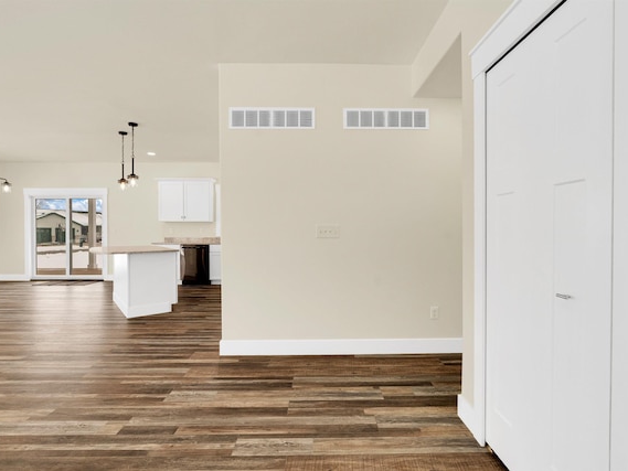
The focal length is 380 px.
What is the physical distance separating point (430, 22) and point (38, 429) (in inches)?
149

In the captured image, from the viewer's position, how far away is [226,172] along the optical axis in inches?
142

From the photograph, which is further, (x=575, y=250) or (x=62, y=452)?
(x=62, y=452)

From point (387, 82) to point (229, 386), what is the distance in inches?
119

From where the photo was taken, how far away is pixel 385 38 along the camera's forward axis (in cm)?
309

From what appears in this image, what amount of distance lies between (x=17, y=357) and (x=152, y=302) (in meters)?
2.01

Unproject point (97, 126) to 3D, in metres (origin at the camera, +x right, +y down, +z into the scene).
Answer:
(-3.23, -1.63, 5.80)

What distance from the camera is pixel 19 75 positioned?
3.92 metres

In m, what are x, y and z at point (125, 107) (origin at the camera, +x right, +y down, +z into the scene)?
(-2.39, -1.62, 4.90)

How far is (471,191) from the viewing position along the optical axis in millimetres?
2237

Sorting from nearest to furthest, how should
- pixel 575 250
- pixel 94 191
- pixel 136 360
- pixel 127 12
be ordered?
pixel 575 250 < pixel 127 12 < pixel 136 360 < pixel 94 191

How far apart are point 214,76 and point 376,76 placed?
1.63 metres

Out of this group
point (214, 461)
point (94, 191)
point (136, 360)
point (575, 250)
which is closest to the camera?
point (575, 250)

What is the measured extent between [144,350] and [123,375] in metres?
0.71

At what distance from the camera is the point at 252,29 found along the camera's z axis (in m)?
2.97

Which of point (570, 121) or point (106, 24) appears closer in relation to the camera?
point (570, 121)

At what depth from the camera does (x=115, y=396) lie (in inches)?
109

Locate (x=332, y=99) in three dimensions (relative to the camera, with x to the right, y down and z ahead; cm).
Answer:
(18, -129, 362)

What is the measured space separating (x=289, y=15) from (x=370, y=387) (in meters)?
2.81

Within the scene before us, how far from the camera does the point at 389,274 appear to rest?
3645 millimetres

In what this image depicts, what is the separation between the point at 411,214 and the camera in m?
3.64

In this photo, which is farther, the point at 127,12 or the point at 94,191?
the point at 94,191

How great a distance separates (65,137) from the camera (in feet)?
21.4
